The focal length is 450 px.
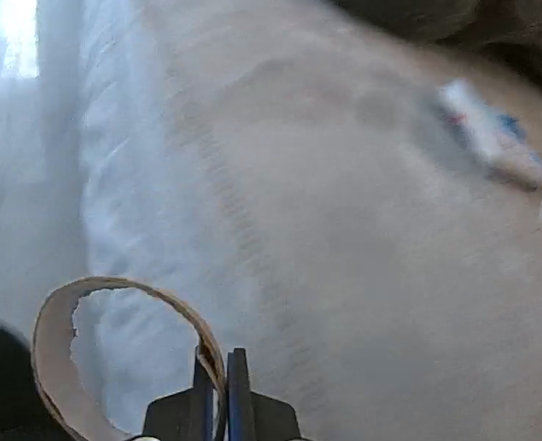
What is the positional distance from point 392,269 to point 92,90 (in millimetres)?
291

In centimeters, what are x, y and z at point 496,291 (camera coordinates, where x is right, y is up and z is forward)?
(9.1, -2.7, 16.2)

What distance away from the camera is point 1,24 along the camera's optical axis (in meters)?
0.835

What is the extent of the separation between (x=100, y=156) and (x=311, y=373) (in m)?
0.216

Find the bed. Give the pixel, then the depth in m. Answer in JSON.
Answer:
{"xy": [261, 172], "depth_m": 0.176}

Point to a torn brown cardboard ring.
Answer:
(77, 348)

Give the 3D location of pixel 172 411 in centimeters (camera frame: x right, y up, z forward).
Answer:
(-2.1, -4.1, 8.9)

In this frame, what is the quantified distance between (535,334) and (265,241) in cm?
11.6

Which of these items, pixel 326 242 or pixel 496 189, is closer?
pixel 326 242

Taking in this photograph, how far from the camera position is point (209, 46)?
0.222 m

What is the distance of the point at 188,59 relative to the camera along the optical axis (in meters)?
0.219

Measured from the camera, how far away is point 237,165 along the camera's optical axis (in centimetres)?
17.9

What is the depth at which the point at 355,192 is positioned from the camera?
17.4cm

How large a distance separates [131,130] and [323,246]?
0.476ft

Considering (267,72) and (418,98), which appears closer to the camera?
(267,72)

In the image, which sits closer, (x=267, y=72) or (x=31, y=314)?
(x=267, y=72)

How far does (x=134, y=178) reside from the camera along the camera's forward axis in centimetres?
23.0

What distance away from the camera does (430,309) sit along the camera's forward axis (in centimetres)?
14.9

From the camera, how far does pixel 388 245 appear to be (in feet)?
0.532
